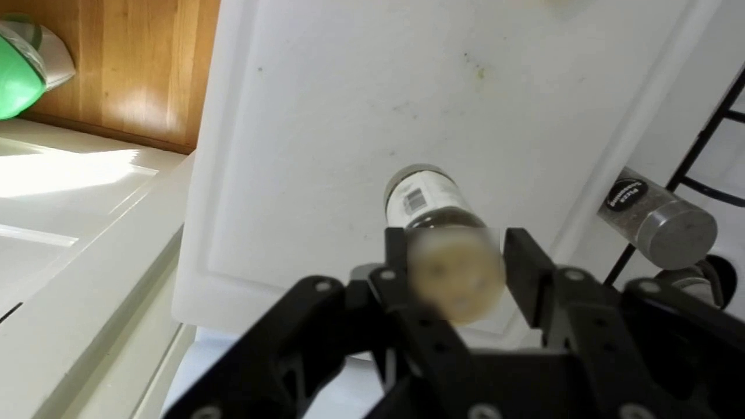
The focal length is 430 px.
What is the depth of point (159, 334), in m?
0.506
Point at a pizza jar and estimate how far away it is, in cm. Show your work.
Position in the image: (655, 218)
Endpoints: (640, 253), (674, 195)
Span in the image = √((674 - 640)² + (253 - 195)²) = 67 px
Physical span ≈ 4.4 cm
Depth = focal length × physical span / span in the image = 430 × 4.4 / 67 = 28.2 cm
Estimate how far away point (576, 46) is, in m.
0.267
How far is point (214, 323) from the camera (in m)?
0.343
